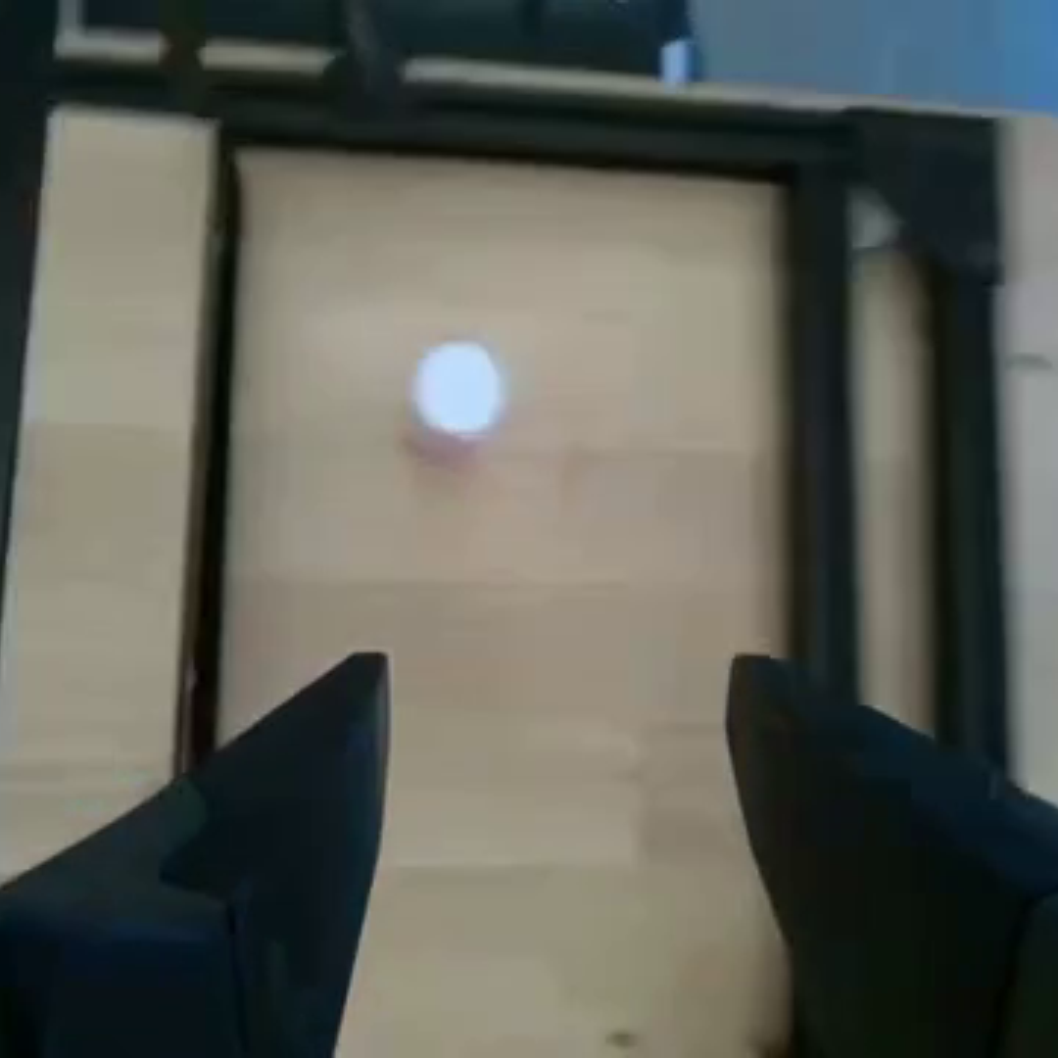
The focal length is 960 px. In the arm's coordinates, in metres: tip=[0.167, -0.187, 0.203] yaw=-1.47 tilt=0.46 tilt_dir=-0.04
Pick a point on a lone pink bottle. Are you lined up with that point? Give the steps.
Lone pink bottle: at (456, 395)
Spot straight below the gripper: (473, 641)
Offset right in the picture ≈ -0.009 m
Offset up in the picture ≈ 0.071 m
Picture right, in the arm's axes = (cos(yaw), sin(yaw)) = (cos(-1.47), sin(-1.47)) = (0.101, -0.995)
Picture up, in the arm's axes = (-sin(yaw), cos(yaw)) = (0.995, 0.101)
Move = offset right × picture right + offset up × picture up = -0.009 × (0.101, -0.995) + 0.071 × (0.995, 0.101) = (0.070, 0.016) m
Goal = tip + move = (0.167, -0.187) + (0.070, 0.016) = (0.237, -0.171) m
Length of the move = √(0.070² + 0.016²) = 0.072 m
Lined up (within 0.02 m)? 0.072 ≥ 0.02, so no
